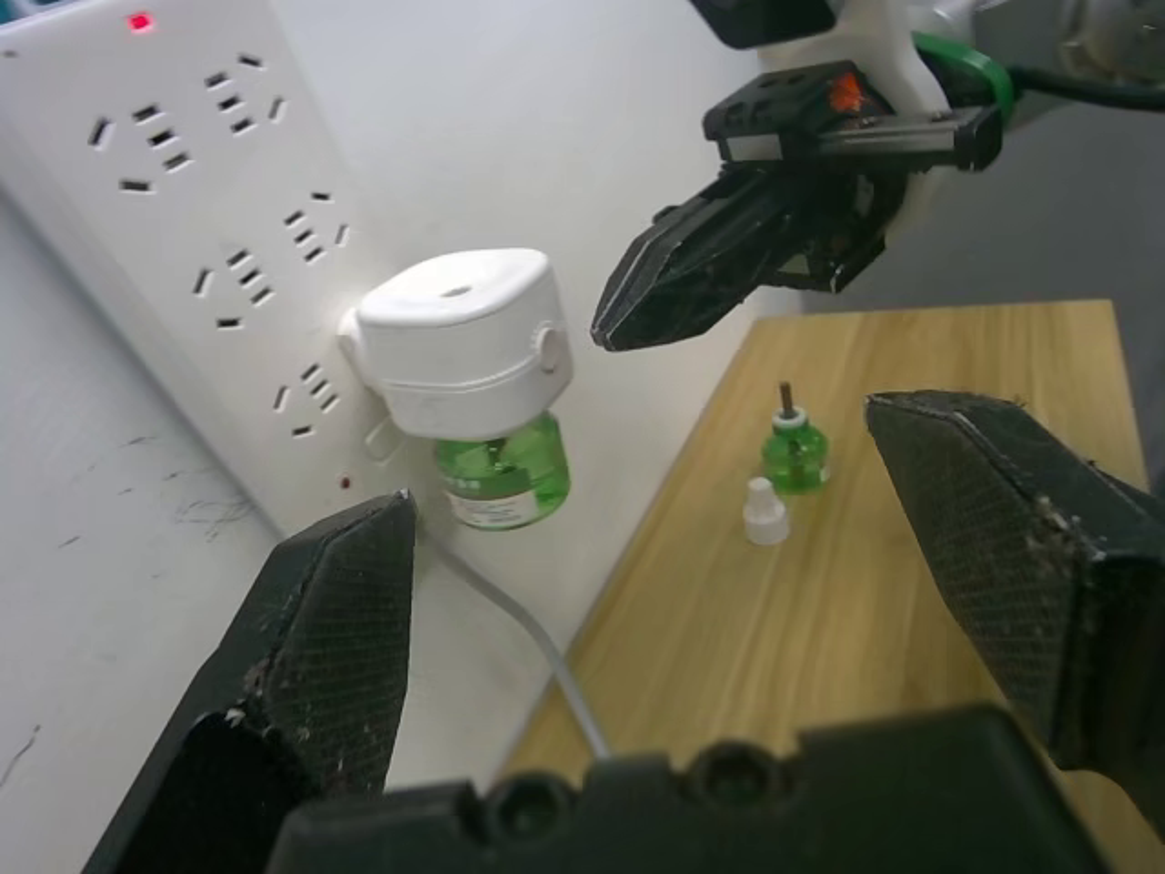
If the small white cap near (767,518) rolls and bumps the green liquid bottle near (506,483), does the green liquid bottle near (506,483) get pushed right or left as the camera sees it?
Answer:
Left.
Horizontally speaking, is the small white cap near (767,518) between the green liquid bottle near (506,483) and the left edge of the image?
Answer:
No.
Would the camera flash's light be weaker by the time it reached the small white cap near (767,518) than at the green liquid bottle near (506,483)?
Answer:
Yes.
